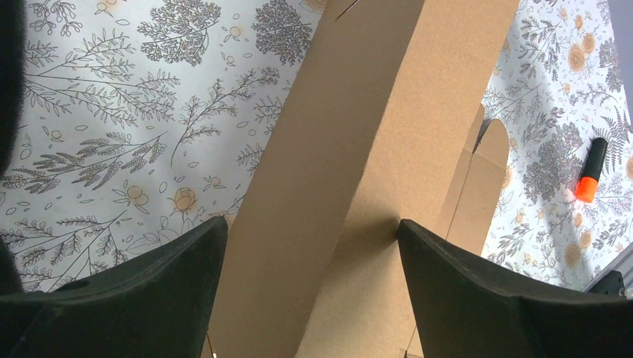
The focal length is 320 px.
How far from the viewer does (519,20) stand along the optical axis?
434 mm

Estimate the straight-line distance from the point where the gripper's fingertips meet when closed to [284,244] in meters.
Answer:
0.036

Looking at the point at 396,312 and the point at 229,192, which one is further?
the point at 229,192

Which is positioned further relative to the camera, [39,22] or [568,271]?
[568,271]

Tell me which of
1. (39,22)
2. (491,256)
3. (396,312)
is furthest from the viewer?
(491,256)

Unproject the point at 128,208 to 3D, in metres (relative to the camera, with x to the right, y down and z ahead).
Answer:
(-0.153, 0.021, 0.257)

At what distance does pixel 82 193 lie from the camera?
0.244m

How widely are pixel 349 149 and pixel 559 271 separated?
0.506 m

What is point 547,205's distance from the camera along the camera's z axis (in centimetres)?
46.9

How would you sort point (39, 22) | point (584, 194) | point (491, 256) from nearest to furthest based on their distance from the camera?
point (39, 22), point (491, 256), point (584, 194)

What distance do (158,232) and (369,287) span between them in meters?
0.198

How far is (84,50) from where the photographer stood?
242 mm

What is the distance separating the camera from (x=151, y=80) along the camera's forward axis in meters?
0.261

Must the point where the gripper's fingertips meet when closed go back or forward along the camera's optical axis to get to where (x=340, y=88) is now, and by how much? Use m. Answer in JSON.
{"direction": "forward", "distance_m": 0.050}

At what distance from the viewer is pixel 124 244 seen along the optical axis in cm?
25.6

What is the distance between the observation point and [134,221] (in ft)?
0.849

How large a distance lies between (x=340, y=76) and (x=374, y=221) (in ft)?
0.353

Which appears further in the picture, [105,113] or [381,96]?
[105,113]

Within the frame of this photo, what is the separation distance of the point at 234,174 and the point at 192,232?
0.173 metres

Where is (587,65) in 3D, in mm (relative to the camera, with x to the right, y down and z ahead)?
(424, -184, 499)

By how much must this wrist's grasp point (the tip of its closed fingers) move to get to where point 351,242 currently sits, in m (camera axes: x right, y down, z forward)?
(0.017, 0.007, -0.010)

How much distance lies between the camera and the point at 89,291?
0.066 m

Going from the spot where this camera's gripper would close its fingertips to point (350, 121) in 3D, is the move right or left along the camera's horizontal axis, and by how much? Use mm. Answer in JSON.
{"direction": "right", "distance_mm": 19}

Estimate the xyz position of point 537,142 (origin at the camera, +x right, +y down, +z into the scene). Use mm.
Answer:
(314, -57, 456)

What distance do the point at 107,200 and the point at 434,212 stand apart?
0.242 meters

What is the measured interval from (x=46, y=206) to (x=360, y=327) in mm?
244

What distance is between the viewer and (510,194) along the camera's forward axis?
43.6cm
